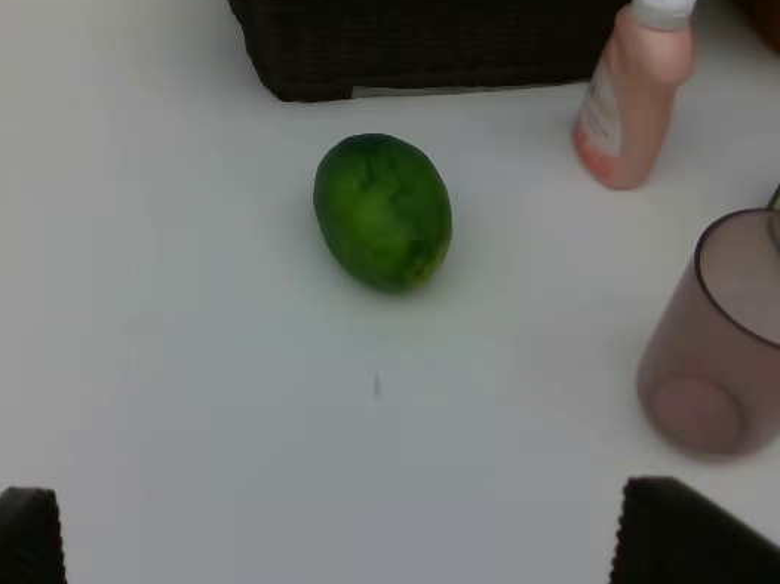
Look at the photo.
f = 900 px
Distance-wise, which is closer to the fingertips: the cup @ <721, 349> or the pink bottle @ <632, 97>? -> the cup
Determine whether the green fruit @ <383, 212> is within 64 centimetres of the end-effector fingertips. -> yes
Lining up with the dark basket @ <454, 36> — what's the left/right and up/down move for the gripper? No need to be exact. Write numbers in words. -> eight centimetres right, one centimetre up
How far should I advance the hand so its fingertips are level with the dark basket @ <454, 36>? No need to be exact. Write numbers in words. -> forty-one centimetres
